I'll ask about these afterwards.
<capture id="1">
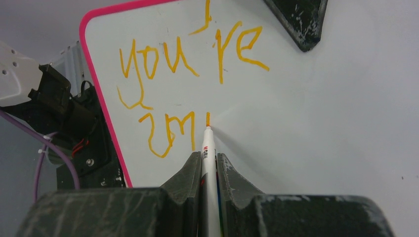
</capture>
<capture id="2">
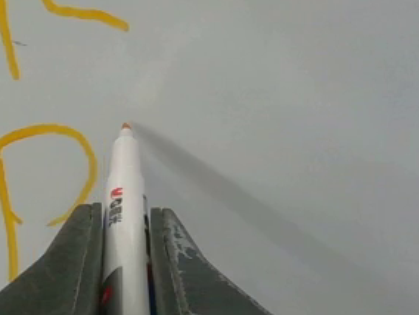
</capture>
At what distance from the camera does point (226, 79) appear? The depth is 18 centimetres.
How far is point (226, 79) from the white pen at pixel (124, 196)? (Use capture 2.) approx 5 centimetres
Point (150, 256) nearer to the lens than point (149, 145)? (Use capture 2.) Yes
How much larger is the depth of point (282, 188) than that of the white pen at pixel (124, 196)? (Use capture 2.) Around 5 centimetres, I think.
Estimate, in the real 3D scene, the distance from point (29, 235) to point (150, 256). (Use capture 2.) I'd say 10 centimetres.
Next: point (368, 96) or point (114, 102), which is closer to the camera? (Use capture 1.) That's point (368, 96).
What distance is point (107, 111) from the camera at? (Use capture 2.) Roughly 19 centimetres.
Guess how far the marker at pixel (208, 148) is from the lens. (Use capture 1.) Roughly 14 centimetres.
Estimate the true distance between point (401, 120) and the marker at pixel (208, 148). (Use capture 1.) Around 13 centimetres.
